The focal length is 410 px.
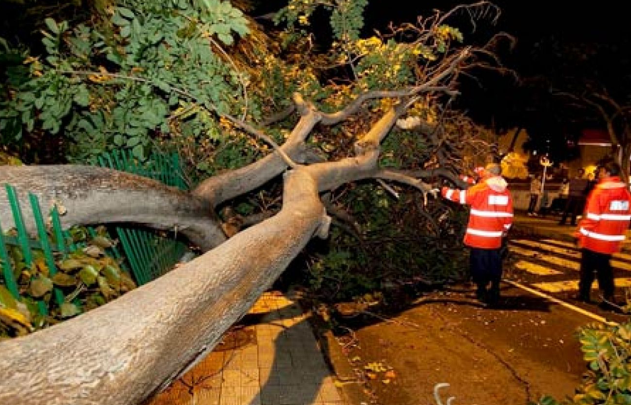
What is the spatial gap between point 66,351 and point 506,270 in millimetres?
7847

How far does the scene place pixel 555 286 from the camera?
275 inches

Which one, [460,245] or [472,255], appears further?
[460,245]

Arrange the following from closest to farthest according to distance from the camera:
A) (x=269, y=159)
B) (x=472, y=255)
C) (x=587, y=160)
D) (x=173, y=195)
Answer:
(x=173, y=195) < (x=269, y=159) < (x=472, y=255) < (x=587, y=160)

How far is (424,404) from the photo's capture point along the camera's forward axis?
3.70 meters

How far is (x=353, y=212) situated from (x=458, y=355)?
2.61 meters

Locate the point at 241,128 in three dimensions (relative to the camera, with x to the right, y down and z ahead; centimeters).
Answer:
(-79, -80, 446)

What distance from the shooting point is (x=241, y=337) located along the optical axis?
187 inches

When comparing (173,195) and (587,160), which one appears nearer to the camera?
(173,195)

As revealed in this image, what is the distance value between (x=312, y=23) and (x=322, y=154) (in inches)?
111

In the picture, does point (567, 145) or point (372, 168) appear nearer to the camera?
point (372, 168)

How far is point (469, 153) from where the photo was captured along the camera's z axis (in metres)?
7.02

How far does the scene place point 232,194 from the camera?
345 cm

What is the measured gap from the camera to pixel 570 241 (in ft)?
36.4

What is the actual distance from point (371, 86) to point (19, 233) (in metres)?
4.94

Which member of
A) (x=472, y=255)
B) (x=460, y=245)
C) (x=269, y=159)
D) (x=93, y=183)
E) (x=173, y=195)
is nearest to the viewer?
(x=93, y=183)

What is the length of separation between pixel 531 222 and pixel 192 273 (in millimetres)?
15658

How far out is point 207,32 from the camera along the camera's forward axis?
10.7 feet

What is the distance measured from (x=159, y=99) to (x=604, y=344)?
358 cm

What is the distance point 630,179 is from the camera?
19.3 m

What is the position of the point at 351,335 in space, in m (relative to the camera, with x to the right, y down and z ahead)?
(0.43, 1.60, 5.03)

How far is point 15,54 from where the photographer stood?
3.07 metres

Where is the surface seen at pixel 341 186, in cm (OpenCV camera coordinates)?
(40, -24, 622)
